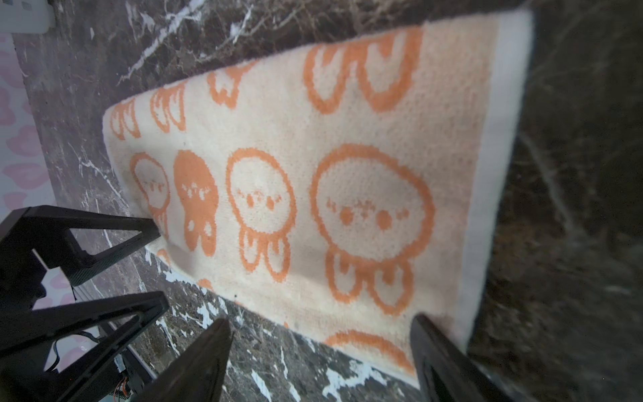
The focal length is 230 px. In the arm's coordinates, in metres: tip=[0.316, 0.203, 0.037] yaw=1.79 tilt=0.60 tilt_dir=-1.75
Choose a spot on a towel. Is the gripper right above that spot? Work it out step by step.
Towel: at (313, 166)
Where the gripper would land: (341, 300)
Offset right in the picture ≈ -0.014 m
Offset up in the picture ≈ 0.062 m
Picture right, in the arm's axes = (cos(yaw), sin(yaw)) = (cos(1.79), sin(1.79)) = (-0.217, 0.976)
Picture up, in the arm's axes = (-sin(yaw), cos(yaw)) = (-0.976, -0.217)
Move = offset right · picture right + offset up · picture up = -0.014 · (-0.217, 0.976) + 0.062 · (-0.976, -0.217) = (-0.057, -0.027) m
New position = tip + move = (0.316, 0.203) + (-0.057, -0.027) = (0.259, 0.176) m
Distance to move = √((-0.057)² + (-0.027)²) = 0.063 m
Lined up (within 0.02 m)? 0.063 ≥ 0.02, so no
